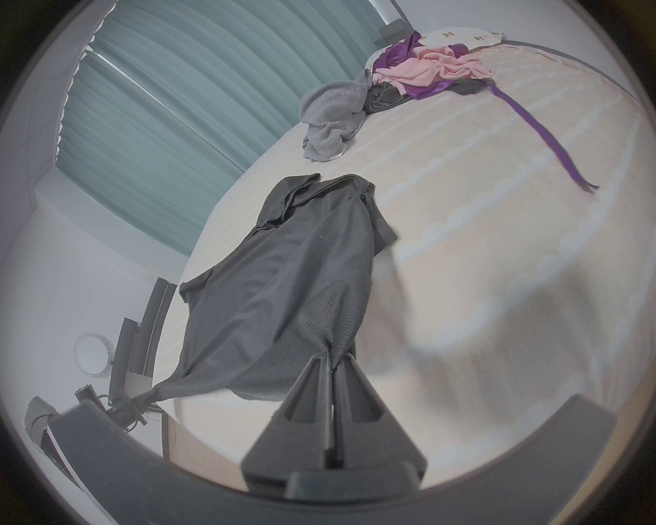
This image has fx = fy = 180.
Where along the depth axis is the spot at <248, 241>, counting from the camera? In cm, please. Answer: approximately 34.1 centimeters
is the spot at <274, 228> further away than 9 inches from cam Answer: yes
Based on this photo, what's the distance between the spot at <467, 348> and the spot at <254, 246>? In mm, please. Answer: approximately 348 millimeters
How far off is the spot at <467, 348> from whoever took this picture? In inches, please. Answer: approximately 3.4 inches
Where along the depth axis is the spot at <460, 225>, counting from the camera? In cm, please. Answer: approximately 12.4 centimeters
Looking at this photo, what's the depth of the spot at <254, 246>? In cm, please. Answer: approximately 33.1 centimeters
